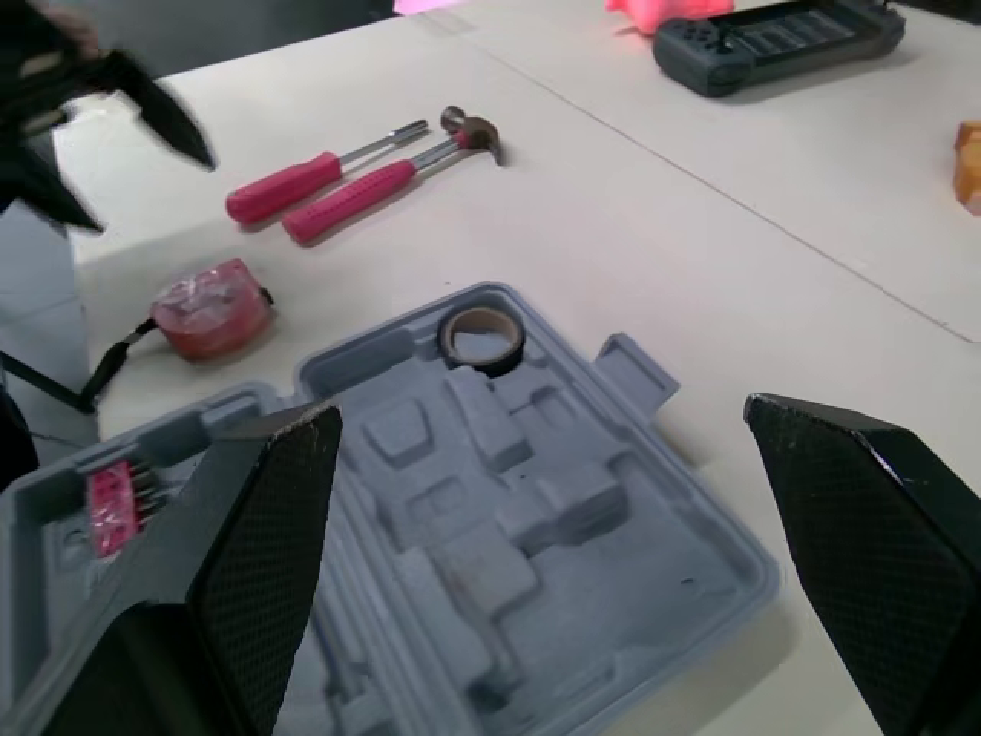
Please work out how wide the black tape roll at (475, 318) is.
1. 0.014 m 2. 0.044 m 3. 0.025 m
2. 0.044 m
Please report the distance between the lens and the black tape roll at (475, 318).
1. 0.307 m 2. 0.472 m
1. 0.307 m
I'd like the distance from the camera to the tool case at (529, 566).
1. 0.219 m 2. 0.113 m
1. 0.219 m
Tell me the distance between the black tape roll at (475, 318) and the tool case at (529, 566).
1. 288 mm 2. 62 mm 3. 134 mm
3. 134 mm
